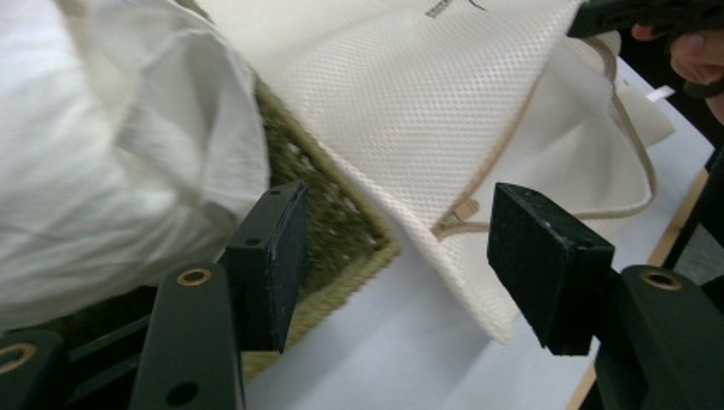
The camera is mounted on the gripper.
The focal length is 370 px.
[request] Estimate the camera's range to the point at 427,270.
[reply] 28.4 cm
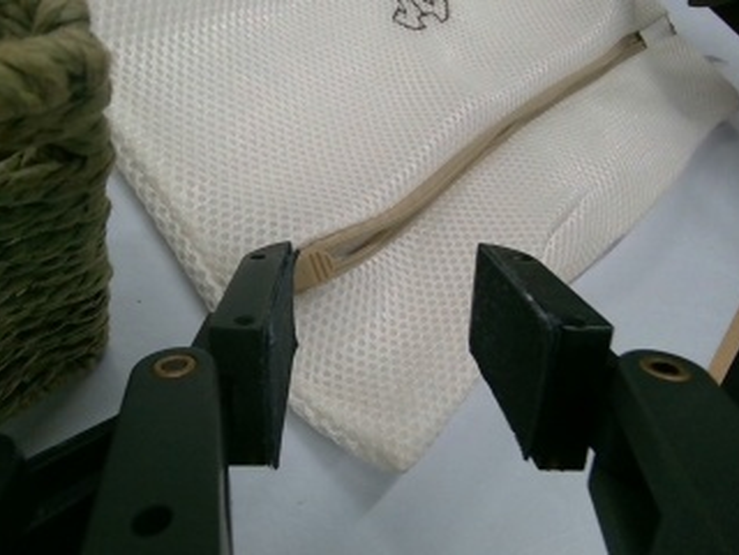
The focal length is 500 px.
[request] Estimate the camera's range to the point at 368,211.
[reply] 20.9 cm
